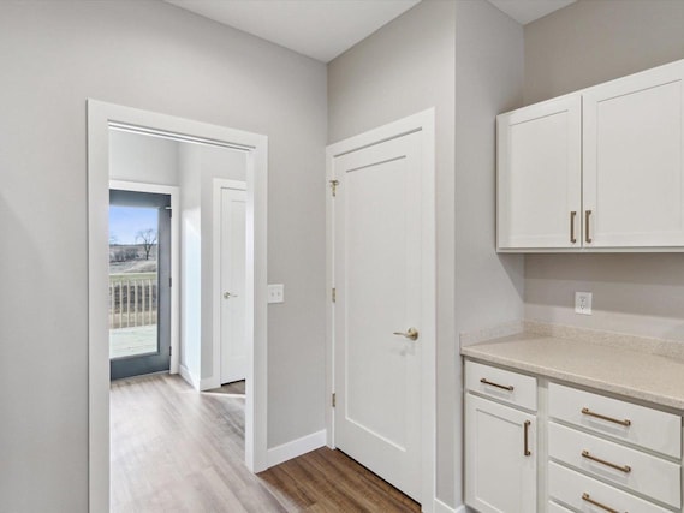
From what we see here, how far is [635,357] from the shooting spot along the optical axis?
1.93 metres

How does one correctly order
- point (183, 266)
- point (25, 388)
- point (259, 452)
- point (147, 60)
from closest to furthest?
point (25, 388)
point (147, 60)
point (259, 452)
point (183, 266)

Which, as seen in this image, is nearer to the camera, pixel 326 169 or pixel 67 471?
pixel 67 471

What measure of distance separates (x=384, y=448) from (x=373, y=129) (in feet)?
6.50

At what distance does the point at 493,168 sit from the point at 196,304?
313 cm

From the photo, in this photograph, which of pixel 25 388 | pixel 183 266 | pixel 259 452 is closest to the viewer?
pixel 25 388

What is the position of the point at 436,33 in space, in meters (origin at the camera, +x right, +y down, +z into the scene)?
(0.50, -1.19, 2.10)

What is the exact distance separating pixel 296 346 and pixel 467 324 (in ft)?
3.84

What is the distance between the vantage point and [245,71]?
7.94ft

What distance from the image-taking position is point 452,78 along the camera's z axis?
2026 millimetres

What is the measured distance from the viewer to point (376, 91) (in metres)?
2.45

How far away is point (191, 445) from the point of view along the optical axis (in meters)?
2.81

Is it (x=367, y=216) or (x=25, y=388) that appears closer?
(x=25, y=388)

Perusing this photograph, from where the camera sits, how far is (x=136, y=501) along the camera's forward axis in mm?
2154

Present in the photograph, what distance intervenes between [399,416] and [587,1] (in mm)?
2530

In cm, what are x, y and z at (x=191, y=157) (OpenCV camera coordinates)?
(-160, -105, 409)

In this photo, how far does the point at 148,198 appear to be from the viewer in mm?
4274

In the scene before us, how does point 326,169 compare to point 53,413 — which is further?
point 326,169

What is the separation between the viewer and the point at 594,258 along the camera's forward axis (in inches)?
86.3

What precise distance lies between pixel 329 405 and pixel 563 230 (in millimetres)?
1872

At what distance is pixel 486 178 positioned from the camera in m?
2.19

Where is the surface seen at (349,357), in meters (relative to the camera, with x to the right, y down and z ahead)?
(0.05, 0.69, 2.68)

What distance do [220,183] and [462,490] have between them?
3.34 meters
